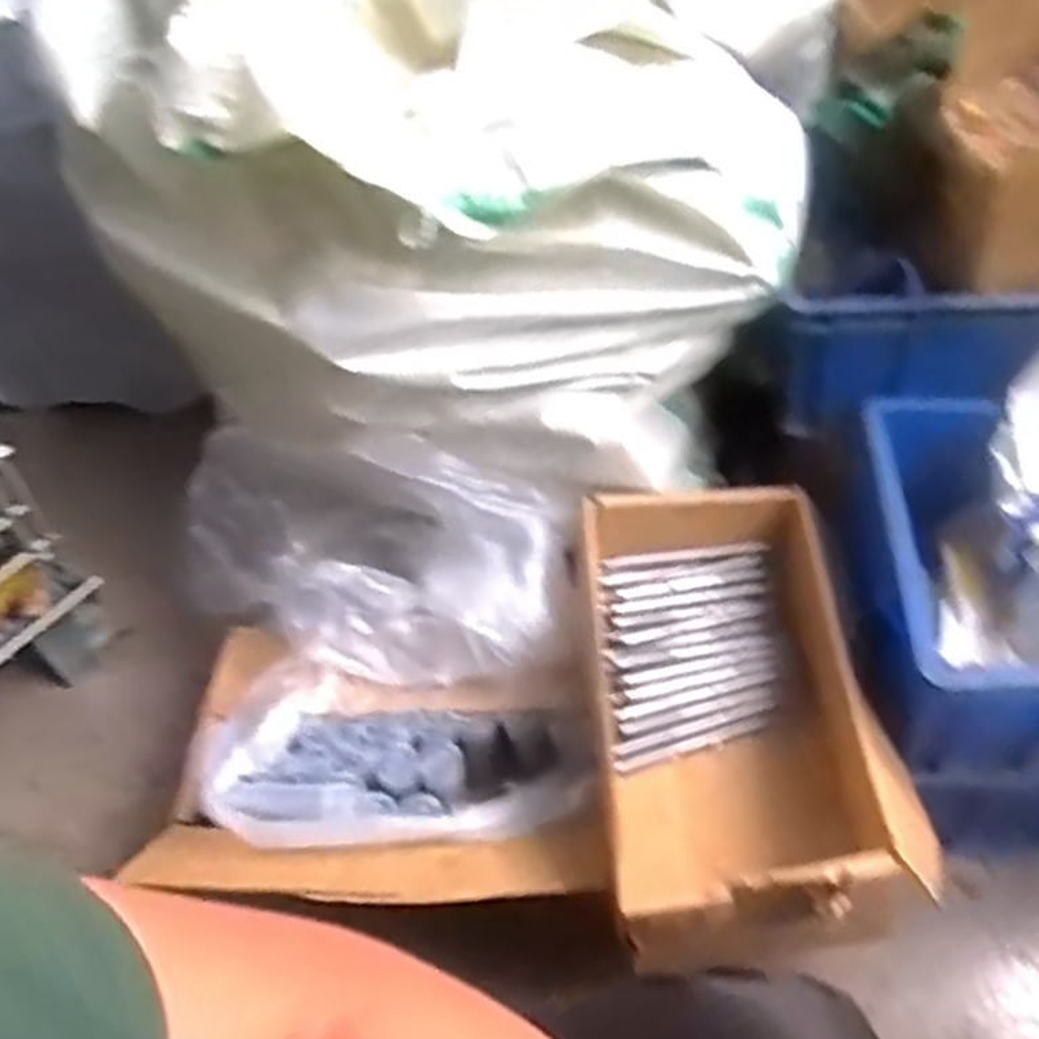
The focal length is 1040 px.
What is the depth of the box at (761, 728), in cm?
82.1
